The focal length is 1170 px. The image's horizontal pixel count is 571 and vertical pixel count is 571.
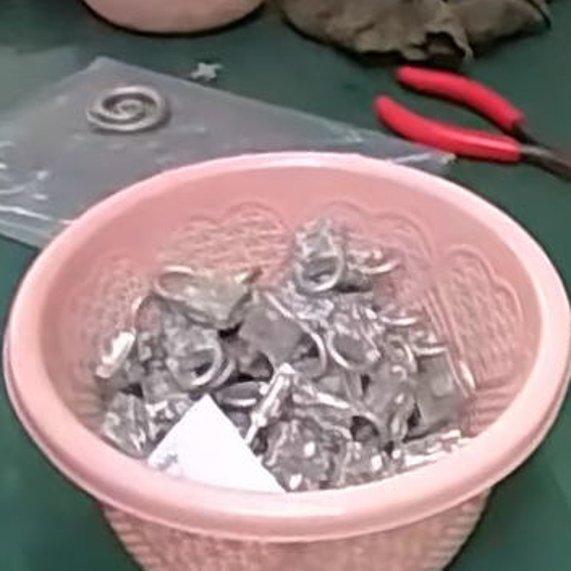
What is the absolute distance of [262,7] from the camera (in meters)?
0.628

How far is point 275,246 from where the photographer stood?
389mm

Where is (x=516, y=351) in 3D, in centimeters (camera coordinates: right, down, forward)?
(6.9, 2.0, 34.6)

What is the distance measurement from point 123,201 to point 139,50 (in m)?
0.251

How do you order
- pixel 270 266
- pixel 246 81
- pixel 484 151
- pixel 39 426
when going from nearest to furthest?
pixel 39 426, pixel 270 266, pixel 484 151, pixel 246 81

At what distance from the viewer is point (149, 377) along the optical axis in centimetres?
36.3

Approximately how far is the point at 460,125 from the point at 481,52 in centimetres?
6.8

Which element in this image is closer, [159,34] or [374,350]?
[374,350]

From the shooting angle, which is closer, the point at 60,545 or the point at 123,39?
the point at 60,545

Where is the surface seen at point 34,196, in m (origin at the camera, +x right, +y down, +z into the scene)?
(-0.108, -0.039, 0.515)

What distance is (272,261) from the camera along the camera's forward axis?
39.0cm

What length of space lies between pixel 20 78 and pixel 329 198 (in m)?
0.272

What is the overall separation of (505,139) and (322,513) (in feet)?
0.973

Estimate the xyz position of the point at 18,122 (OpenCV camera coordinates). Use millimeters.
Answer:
(-124, -76, 554)

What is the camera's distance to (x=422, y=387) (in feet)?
1.175

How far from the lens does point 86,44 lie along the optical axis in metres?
0.605

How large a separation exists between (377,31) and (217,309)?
0.265 metres

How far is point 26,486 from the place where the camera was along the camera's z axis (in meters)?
0.382

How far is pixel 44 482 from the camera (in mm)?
381

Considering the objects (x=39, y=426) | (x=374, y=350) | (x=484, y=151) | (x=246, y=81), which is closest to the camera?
(x=39, y=426)

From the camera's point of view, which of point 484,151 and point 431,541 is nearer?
point 431,541

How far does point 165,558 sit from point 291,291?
0.097m
